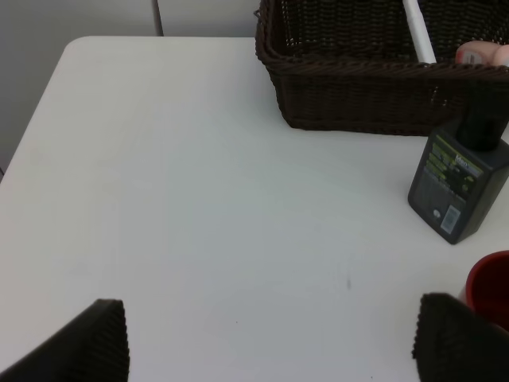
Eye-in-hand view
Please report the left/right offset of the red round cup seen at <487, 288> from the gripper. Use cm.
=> right 17.2
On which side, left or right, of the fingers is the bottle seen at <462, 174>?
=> right
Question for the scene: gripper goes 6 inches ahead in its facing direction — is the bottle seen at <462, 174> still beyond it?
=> Yes.
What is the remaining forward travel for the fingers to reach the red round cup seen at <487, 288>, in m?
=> 0.210
